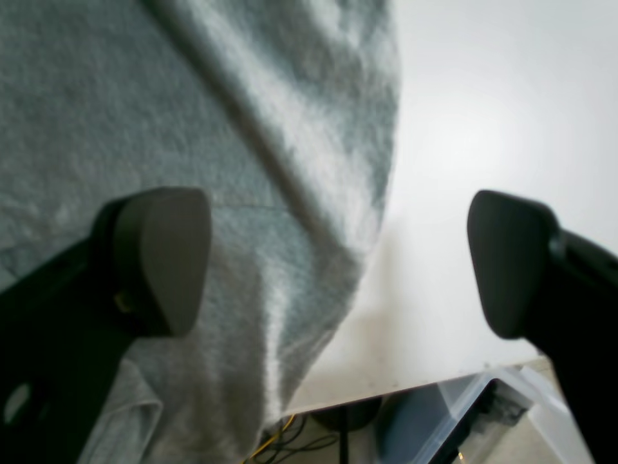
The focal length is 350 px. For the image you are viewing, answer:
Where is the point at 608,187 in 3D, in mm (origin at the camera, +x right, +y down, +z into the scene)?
(134, -20, 148)

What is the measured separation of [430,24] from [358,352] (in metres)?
0.15

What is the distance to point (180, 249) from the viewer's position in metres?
0.08

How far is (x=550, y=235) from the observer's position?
0.198ft

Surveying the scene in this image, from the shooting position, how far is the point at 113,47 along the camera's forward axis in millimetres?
156

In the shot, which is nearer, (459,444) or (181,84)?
(181,84)

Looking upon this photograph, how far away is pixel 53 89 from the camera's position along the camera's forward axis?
159mm

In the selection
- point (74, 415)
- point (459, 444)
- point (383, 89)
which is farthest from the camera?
point (459, 444)

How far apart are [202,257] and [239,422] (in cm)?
10.6

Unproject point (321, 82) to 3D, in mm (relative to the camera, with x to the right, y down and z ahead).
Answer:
(6, -62, 146)

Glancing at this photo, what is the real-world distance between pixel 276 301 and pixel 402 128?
9.2 cm

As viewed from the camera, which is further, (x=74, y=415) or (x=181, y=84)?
(x=181, y=84)

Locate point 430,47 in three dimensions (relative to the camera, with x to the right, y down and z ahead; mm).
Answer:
(52, -79, 147)

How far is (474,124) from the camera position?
149mm

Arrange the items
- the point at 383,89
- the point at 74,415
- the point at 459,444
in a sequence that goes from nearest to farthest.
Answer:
the point at 74,415 < the point at 383,89 < the point at 459,444

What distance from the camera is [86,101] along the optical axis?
15.8 centimetres

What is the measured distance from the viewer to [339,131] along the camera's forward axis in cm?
14.7

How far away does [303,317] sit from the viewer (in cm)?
15.3

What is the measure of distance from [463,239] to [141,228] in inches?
5.24

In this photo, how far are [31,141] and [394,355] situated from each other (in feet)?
0.61

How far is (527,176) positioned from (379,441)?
85.2cm

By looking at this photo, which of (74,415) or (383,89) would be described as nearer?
(74,415)

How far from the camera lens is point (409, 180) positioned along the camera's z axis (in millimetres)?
153
